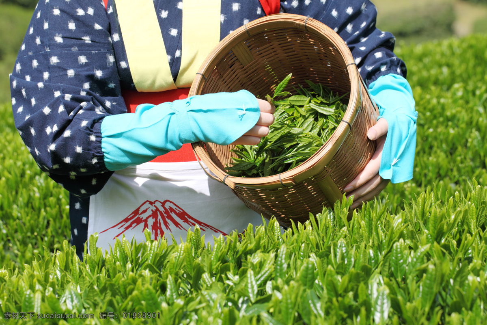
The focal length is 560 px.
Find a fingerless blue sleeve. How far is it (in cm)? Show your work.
Pixel: (177, 126)
Edges: (102, 146), (257, 106)
Apparent span = sqrt((257 - 102)^2 + (146 - 106)^2) = 160 px
True span ≈ 24.9 cm
Distance from the camera = focal length * true span / apparent span = 560 * 24.9 / 160 = 87.2 cm
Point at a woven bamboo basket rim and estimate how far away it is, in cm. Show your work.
Pixel: (336, 136)
Edges: (273, 187), (294, 14)
Apparent span = sqrt((294 - 273)^2 + (187 - 14)^2) = 174 px
True span ≈ 27.6 cm
Distance from the camera = focal length * true span / apparent span = 560 * 27.6 / 174 = 88.8 cm
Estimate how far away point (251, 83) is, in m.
1.082
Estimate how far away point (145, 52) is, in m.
0.936
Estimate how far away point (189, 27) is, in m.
0.952
